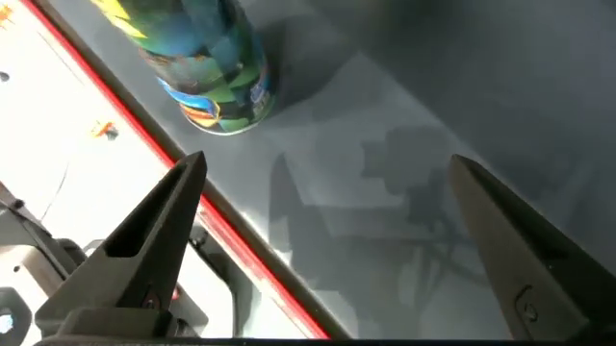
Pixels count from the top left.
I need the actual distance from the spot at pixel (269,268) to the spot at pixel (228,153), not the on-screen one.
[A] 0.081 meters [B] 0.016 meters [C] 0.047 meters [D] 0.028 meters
A
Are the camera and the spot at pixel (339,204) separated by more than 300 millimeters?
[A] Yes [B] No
B
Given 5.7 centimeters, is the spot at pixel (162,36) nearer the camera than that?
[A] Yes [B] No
B
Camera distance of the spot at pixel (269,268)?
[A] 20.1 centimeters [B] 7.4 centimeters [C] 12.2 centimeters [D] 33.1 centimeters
A
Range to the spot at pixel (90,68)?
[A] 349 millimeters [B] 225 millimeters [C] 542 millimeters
B
